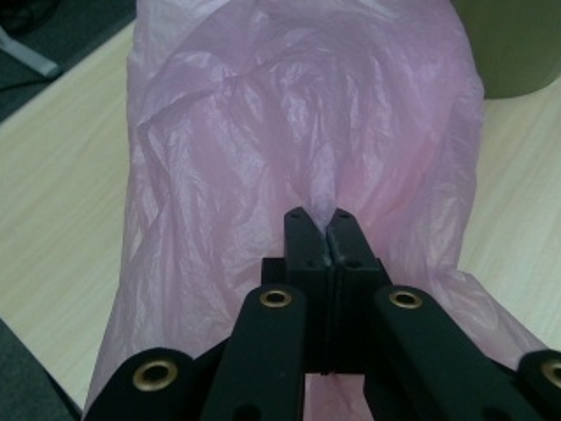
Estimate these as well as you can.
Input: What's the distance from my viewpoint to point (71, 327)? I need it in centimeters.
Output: The depth is 28.1 cm.
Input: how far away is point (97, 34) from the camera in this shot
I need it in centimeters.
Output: The camera is 170.3 cm from point (97, 34).
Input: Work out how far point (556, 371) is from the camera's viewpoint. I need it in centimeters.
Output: Point (556, 371) sits about 5.5 cm away.
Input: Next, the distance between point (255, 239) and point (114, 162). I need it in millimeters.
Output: Best guess: 267 mm.
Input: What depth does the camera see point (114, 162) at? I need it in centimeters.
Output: Maybe 35.7 cm.
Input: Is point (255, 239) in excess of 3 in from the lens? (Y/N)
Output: Y.
